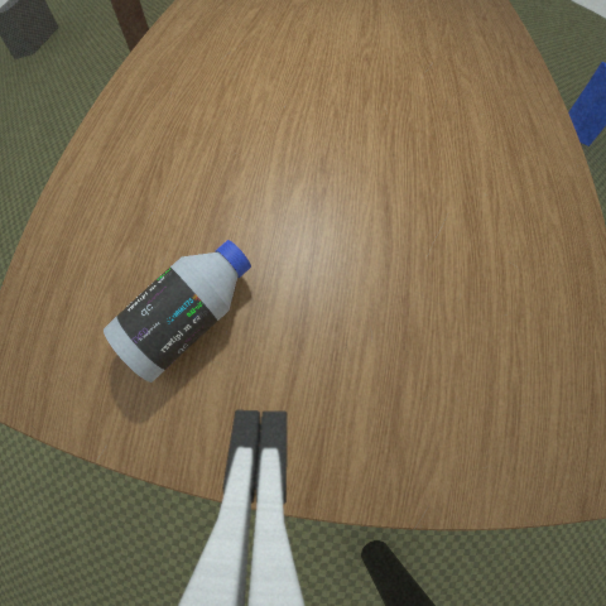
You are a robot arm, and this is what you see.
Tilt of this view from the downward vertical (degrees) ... 19
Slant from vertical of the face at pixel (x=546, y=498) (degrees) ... 90
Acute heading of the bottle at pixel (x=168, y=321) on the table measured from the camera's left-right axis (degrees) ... 45
